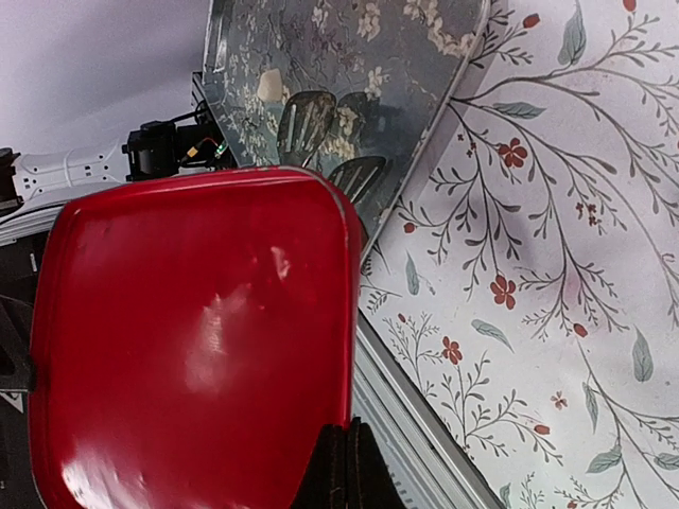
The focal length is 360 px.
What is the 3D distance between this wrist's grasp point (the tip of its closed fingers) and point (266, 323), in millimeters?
56

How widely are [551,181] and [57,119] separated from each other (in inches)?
31.51

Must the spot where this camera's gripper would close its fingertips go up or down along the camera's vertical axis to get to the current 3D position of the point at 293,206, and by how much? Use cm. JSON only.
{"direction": "up", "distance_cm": 7.1}

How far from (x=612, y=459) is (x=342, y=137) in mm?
276

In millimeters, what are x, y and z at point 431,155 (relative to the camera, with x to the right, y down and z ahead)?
(53, -58, 205)

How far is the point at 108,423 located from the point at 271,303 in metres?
0.108

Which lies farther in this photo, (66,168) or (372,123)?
(66,168)

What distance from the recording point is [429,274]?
23.0 cm

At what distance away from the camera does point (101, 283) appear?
16.3 cm

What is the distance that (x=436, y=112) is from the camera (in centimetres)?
18.5

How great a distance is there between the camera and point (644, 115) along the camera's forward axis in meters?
0.101

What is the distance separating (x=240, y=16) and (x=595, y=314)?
47.1 cm

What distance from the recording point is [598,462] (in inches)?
5.49

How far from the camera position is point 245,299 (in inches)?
5.50

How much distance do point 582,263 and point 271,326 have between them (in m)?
0.139

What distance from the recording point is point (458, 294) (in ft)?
0.692

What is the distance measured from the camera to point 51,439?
142 mm

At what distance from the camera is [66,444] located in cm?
14.0

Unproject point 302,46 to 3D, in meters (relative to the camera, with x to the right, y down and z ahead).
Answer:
(-0.033, -0.178, 0.276)

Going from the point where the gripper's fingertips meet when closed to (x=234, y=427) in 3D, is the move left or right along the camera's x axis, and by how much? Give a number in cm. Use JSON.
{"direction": "left", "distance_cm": 4.2}

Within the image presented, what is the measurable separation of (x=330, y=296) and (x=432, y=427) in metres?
0.193

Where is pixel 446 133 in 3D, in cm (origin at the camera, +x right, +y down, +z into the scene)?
(5.9, -6.8, 19.1)

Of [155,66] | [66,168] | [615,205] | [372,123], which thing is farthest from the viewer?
[155,66]

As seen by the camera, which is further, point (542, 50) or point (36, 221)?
point (36, 221)

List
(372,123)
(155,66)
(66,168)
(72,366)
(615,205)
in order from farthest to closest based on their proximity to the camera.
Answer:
(155,66), (66,168), (372,123), (72,366), (615,205)

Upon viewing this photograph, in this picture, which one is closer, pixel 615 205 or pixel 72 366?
pixel 615 205

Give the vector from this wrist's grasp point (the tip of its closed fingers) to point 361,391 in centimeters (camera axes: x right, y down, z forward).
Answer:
(1.8, 8.4, 24.4)
